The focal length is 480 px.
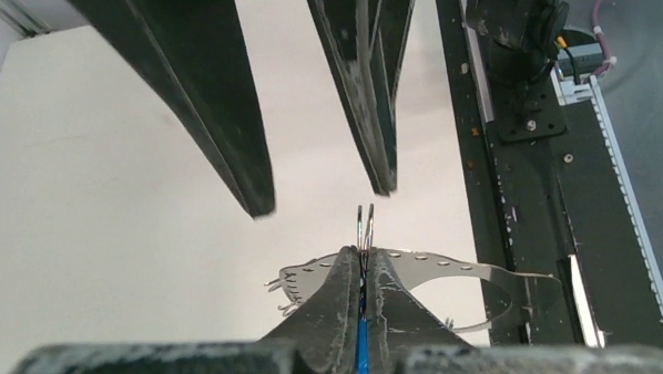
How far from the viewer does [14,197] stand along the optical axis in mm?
686

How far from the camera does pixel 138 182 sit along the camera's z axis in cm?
63.8

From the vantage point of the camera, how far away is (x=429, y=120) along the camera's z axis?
0.560 meters

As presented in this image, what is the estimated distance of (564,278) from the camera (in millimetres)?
438

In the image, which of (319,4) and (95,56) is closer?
(319,4)

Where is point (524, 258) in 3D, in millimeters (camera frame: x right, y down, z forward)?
(192, 71, 456)

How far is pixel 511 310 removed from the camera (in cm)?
44.2

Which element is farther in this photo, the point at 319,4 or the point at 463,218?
the point at 463,218

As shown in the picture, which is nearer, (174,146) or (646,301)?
(646,301)

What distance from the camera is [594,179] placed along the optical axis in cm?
46.7

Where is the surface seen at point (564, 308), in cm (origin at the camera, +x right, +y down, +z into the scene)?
(21.9, 11.4, 42.6)

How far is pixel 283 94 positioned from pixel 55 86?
0.383 m

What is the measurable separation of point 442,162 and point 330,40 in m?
0.439

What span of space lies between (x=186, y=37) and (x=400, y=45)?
0.062 metres

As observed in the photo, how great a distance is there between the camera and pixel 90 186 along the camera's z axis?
65.7cm

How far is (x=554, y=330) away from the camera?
421 mm

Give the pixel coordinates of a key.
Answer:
(363, 346)

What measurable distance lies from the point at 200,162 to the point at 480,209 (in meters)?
0.354
